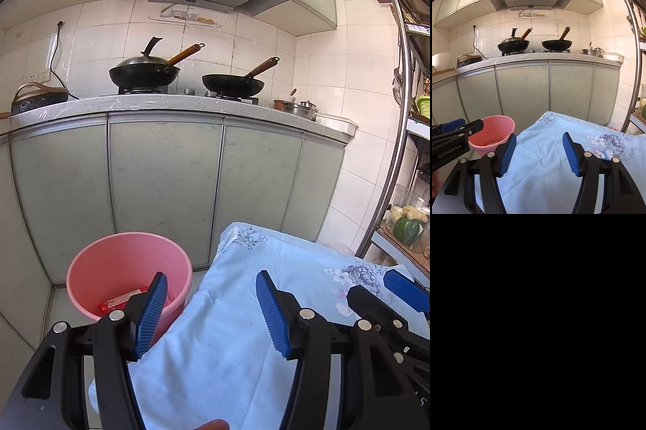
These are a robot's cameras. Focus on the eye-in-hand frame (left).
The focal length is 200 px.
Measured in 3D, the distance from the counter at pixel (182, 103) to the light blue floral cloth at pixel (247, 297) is 0.581 m.
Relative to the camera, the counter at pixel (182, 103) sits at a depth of 0.574 m.
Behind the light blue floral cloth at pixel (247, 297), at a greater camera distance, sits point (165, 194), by 0.417 m.
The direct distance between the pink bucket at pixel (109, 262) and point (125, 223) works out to 0.347 m.
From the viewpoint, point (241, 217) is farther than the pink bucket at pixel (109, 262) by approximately 0.519 m.
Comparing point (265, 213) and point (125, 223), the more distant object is point (265, 213).
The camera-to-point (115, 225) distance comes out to 0.696 m.
